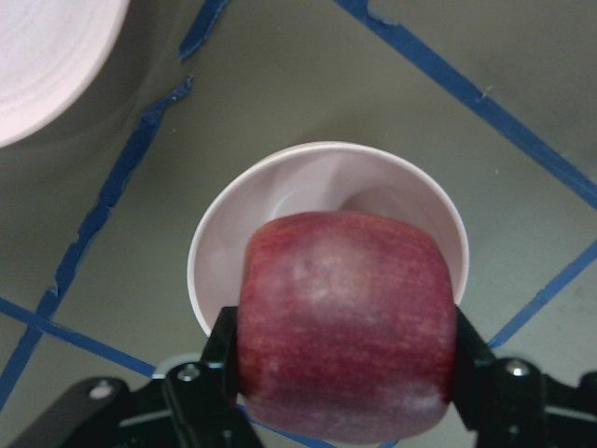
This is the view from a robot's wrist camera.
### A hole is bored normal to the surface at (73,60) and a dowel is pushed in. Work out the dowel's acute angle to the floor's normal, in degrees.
50

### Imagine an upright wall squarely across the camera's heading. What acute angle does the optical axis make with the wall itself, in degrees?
25

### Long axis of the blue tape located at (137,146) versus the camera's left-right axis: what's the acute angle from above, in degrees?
54

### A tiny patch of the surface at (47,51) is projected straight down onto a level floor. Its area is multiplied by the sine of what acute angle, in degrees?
75

